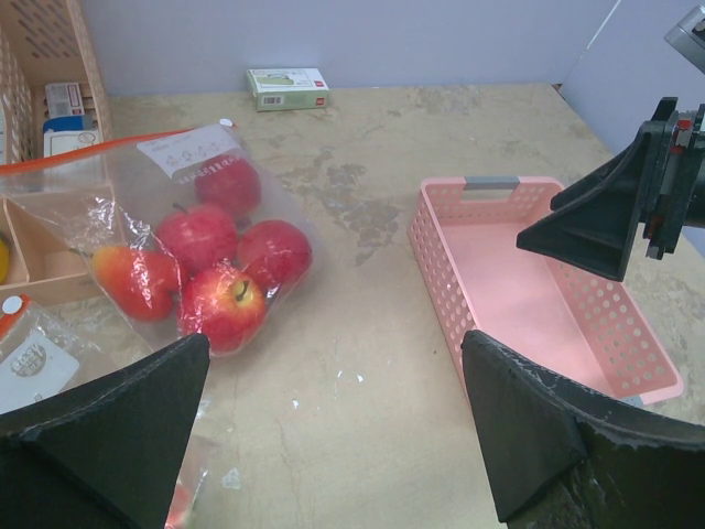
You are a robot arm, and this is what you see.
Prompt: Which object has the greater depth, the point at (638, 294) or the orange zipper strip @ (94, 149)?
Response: The point at (638, 294).

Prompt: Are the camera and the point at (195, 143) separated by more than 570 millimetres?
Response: No.

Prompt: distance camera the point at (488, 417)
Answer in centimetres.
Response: 12.2 centimetres.

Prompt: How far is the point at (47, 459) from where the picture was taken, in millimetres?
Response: 70 millimetres.

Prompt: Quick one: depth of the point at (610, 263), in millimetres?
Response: 294 millimetres.

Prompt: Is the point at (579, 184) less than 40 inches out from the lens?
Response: Yes.

